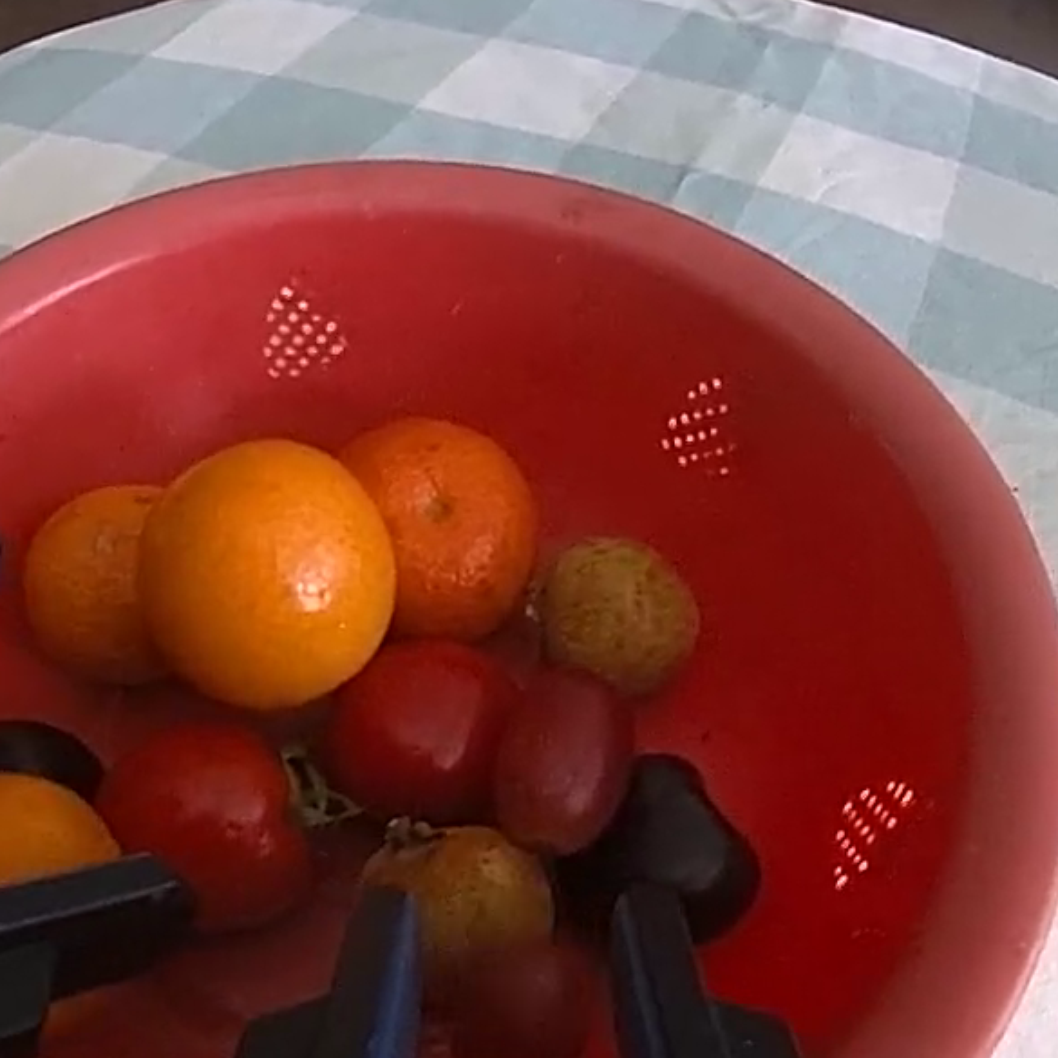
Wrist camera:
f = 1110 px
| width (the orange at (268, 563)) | 37 mm |
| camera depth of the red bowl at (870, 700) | 157 mm |
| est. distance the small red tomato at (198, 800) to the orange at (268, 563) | 35 mm |
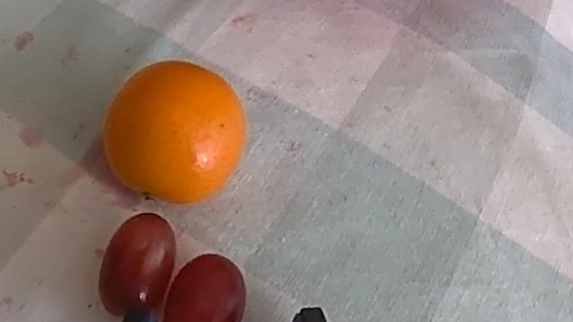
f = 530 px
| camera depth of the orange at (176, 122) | 126 mm |
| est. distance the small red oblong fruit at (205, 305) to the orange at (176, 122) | 44 mm |
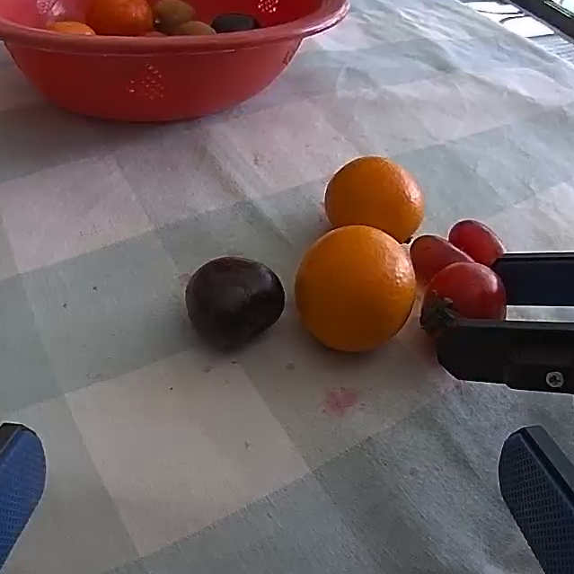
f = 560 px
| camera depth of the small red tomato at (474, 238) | 208 mm |
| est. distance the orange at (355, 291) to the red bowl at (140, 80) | 124 mm |
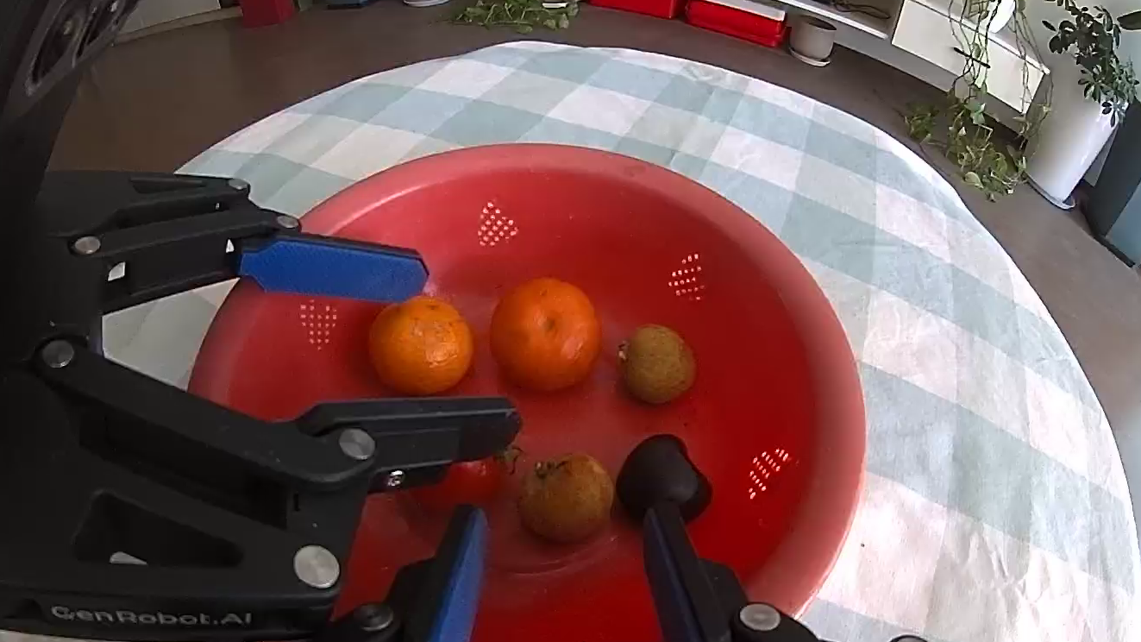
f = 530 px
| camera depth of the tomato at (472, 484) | 155 mm |
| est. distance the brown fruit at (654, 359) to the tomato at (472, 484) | 75 mm |
